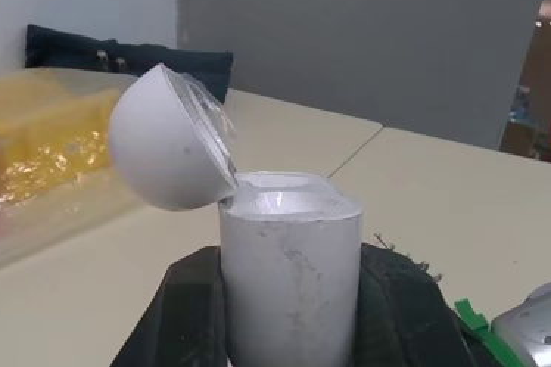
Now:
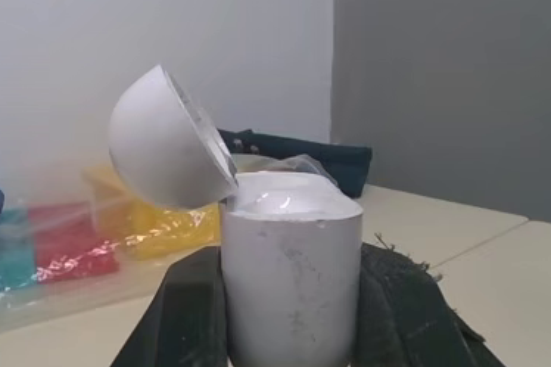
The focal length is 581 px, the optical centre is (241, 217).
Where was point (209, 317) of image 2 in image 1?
on the gripper
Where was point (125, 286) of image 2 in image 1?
[11, 242]
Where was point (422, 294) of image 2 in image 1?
on the gripper
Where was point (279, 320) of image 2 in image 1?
moved
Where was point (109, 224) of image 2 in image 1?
out of view
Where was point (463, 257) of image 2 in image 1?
[340, 176]
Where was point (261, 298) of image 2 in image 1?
moved
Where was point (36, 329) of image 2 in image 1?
out of view
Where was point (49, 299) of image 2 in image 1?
out of view
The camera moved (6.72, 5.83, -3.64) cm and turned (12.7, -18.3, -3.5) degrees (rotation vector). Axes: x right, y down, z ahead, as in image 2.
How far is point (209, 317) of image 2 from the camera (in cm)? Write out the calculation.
Same point in image 1: it moves with the camera, so can't triangulate
Estimated depth ≈ 7.4 cm
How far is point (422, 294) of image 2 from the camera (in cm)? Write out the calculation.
Same point in image 1: it moves with the camera, so can't triangulate
Estimated depth ≈ 7.6 cm
